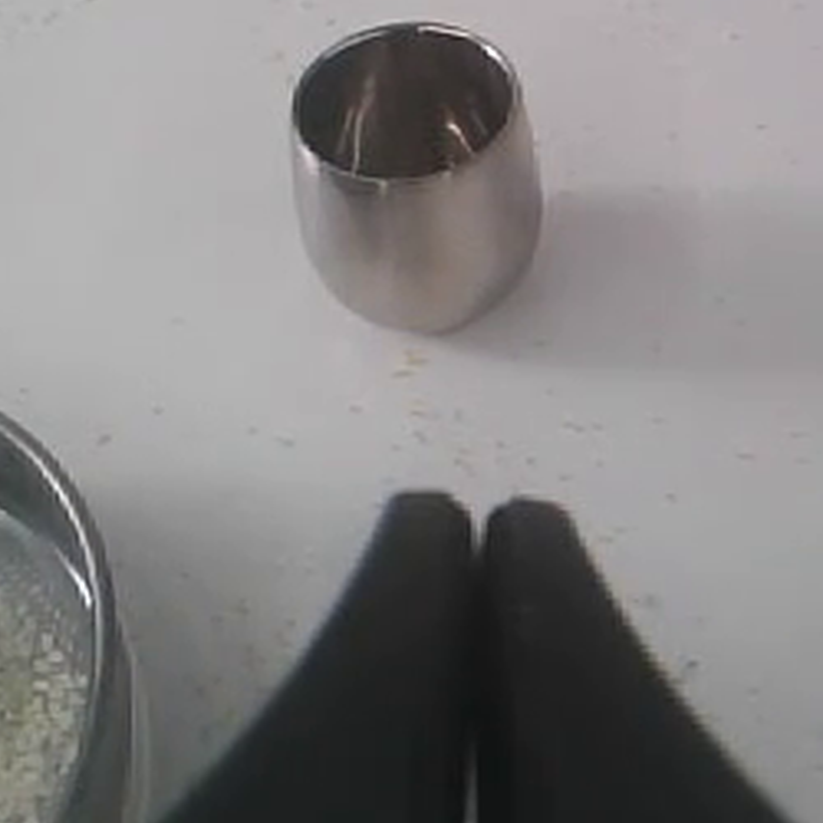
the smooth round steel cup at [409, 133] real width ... 70 mm.
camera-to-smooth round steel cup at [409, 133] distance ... 503 mm.
